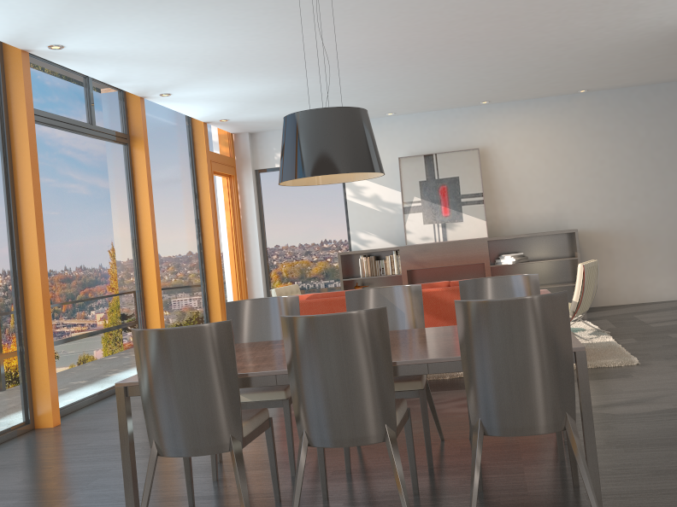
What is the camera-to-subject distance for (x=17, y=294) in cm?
638

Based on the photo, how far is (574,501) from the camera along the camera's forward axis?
3.40 m

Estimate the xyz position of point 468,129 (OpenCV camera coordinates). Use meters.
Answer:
(1.95, -1.86, 11.22)

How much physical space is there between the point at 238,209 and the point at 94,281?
13.8ft

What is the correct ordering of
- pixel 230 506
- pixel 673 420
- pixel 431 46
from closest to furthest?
1. pixel 230 506
2. pixel 673 420
3. pixel 431 46

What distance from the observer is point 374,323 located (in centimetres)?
324

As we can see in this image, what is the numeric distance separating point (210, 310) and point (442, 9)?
5744 mm

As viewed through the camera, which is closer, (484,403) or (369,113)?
(484,403)

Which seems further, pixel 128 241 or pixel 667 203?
pixel 667 203

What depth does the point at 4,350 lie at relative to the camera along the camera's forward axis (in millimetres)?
6187

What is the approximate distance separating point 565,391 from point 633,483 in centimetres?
78

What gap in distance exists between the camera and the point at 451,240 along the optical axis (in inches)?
431

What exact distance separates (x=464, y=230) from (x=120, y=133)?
198 inches

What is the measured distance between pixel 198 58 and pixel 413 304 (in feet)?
12.3

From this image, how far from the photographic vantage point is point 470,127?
441 inches

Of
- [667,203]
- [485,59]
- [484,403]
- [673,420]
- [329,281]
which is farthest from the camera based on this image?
[329,281]

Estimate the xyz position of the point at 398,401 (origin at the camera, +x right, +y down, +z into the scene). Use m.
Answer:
(0.29, 0.71, 3.64)

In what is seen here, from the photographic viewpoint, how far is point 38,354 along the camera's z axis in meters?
6.42

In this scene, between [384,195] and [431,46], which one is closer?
[431,46]

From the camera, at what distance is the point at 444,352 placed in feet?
11.4

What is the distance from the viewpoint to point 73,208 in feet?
24.2

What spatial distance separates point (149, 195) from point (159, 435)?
548 cm

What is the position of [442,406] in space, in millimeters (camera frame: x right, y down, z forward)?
(764, 1124, 5587)
